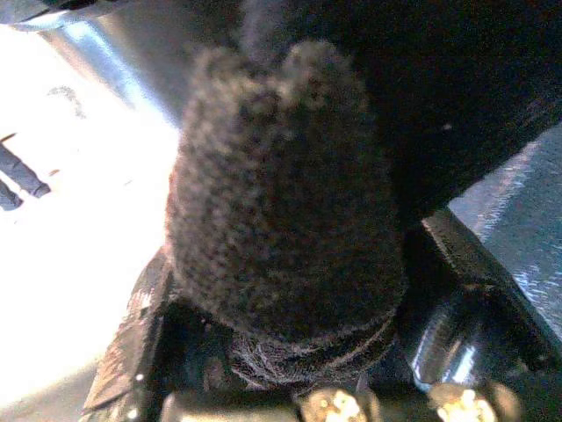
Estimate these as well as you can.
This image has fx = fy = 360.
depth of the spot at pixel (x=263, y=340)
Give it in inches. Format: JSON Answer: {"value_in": 2.3}
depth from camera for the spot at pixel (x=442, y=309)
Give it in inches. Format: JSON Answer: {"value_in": 2.5}
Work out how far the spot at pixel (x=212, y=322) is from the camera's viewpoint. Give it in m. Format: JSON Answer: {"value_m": 0.065}
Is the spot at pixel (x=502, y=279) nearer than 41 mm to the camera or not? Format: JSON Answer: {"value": false}
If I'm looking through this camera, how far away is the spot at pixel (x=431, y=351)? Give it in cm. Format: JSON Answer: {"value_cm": 6.5}
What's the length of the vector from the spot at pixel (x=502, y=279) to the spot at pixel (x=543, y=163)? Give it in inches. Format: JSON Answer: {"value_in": 4.5}
